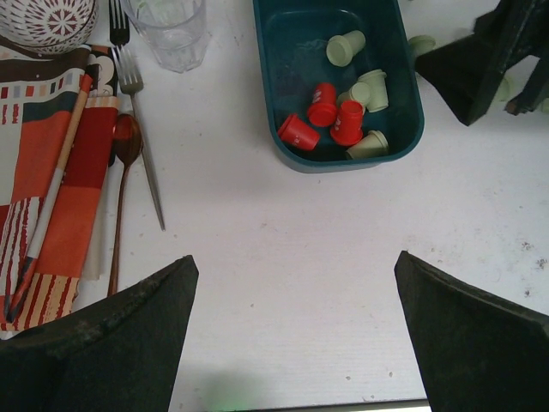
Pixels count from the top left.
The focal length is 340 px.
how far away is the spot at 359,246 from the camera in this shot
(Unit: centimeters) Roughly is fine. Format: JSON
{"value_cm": 39}

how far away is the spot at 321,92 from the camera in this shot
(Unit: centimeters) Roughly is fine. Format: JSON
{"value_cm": 39}

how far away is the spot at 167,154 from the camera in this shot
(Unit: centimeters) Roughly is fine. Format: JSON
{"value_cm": 39}

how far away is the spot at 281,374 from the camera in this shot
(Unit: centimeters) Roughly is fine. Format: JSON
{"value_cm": 36}

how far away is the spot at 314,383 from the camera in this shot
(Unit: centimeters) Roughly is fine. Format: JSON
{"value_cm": 36}

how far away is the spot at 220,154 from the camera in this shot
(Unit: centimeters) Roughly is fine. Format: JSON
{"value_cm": 40}

